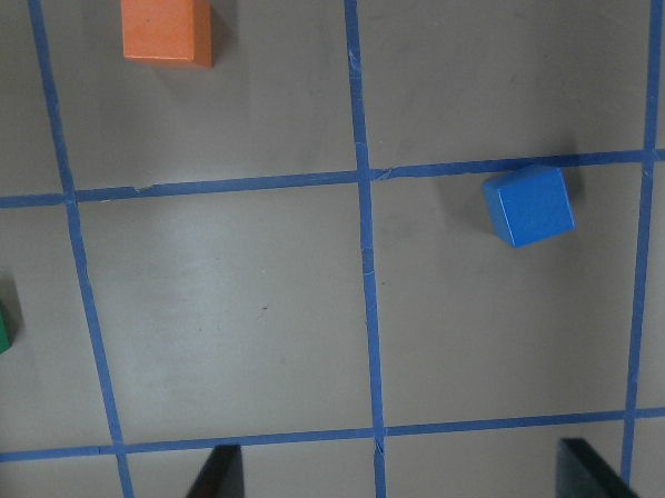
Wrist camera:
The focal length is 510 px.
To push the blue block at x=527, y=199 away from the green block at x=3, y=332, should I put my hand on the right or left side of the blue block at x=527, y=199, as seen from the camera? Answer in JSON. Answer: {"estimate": "left"}
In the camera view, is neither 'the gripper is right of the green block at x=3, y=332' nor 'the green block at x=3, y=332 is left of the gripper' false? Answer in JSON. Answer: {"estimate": "yes"}
